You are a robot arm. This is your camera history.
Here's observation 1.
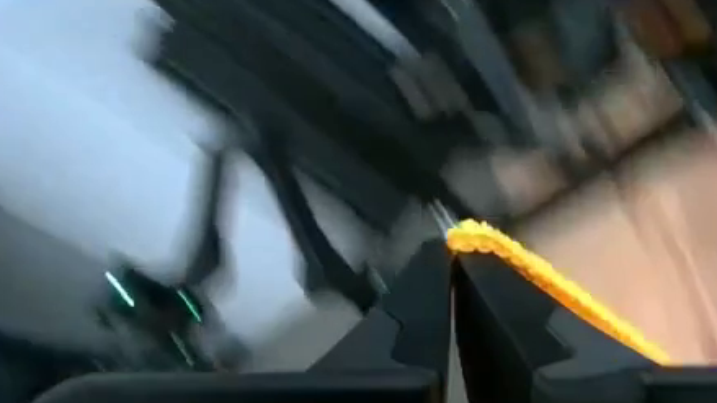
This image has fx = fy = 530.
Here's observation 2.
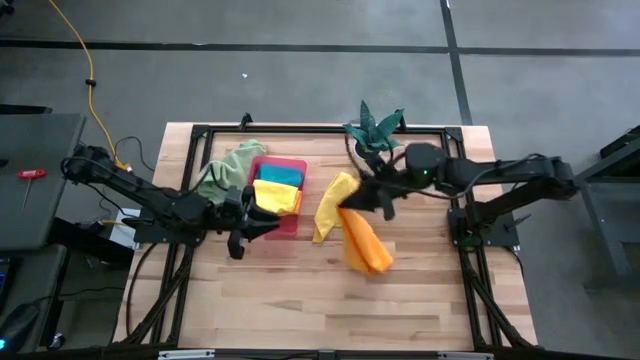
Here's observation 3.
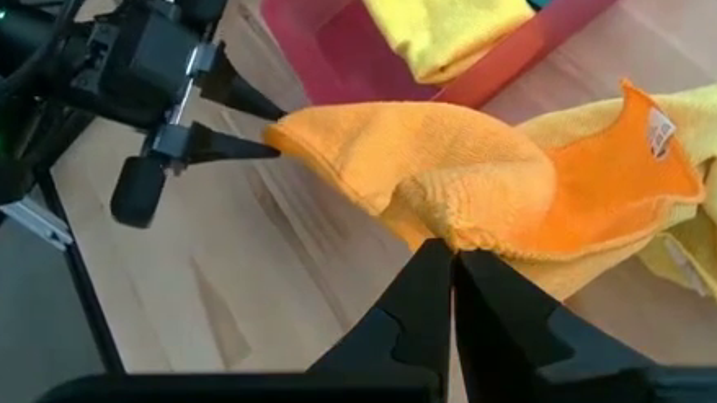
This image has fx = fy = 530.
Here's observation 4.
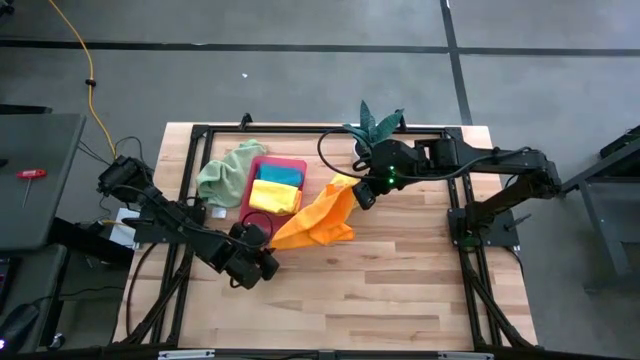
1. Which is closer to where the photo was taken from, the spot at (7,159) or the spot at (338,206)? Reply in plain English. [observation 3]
That's the spot at (7,159).
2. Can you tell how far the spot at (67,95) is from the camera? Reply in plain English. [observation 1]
Depth: 204.8 centimeters.
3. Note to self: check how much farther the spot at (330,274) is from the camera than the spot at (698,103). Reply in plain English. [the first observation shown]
I'd say 27.7 centimeters.
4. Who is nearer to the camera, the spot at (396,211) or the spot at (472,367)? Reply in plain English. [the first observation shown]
It looks like the spot at (472,367) is nearer.
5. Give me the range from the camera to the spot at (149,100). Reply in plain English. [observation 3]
The depth is 33.6 centimeters.
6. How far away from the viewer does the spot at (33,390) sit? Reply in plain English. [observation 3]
The spot at (33,390) sits about 182.5 centimeters away.
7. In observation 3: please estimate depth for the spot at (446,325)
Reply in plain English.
The depth is 7.0 centimeters.
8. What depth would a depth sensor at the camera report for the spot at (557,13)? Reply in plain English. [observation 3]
Looks like 34.1 centimeters.
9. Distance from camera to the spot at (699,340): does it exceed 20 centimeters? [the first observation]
yes
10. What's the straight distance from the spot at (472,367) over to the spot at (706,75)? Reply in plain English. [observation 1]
Somewhere around 58.8 centimeters.
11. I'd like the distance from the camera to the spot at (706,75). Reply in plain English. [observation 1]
I'd say 52.8 centimeters.
